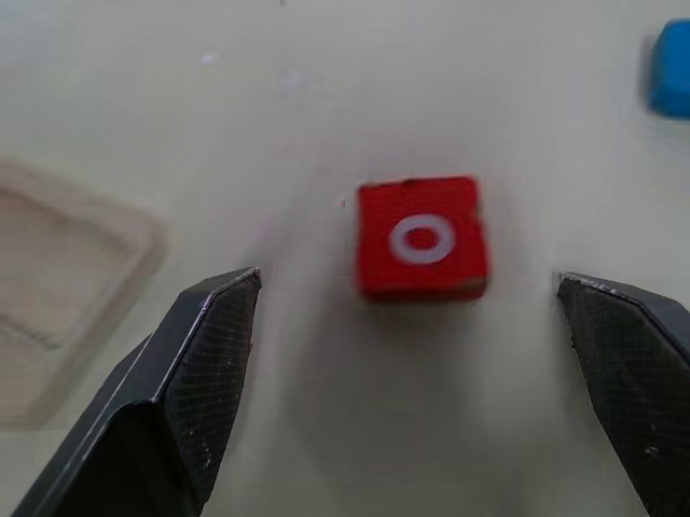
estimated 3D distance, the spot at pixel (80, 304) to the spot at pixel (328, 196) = 7.3 cm
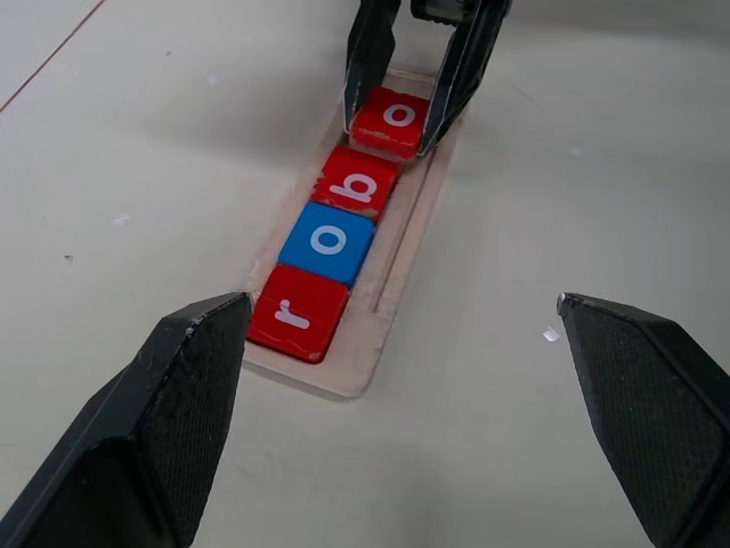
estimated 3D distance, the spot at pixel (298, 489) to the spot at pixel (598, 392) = 10.2 cm
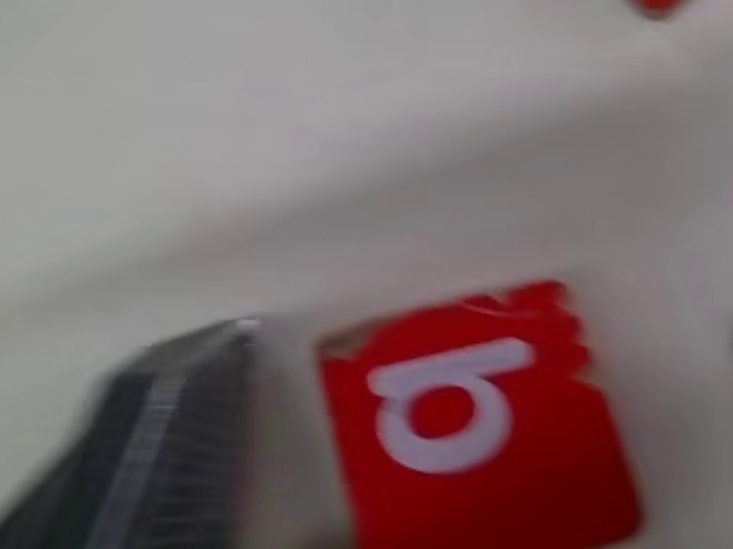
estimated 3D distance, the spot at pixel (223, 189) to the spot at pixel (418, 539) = 5.3 cm
